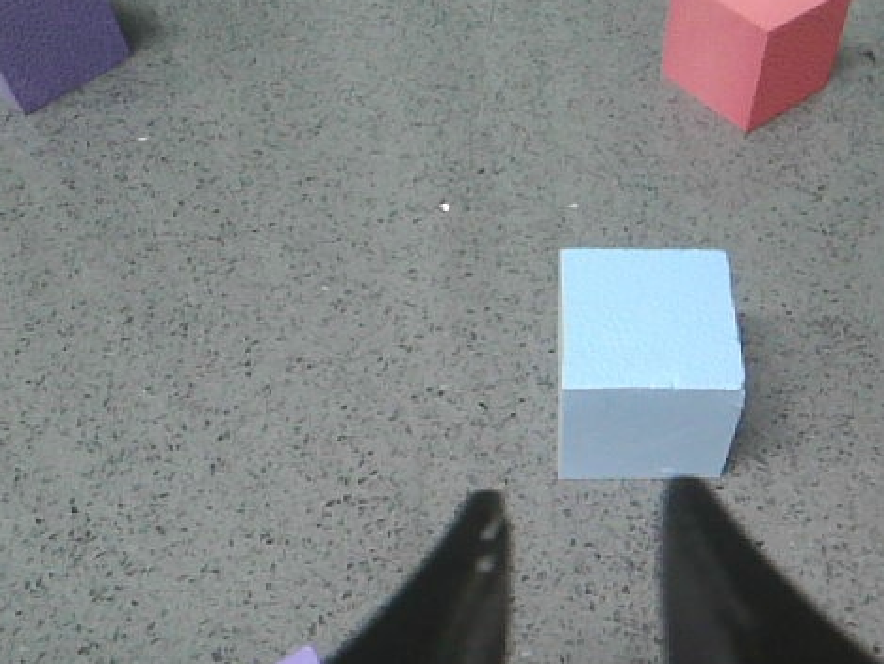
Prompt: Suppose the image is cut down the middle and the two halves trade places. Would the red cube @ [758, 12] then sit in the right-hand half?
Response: No.

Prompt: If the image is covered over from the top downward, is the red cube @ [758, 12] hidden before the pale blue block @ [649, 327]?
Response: Yes.

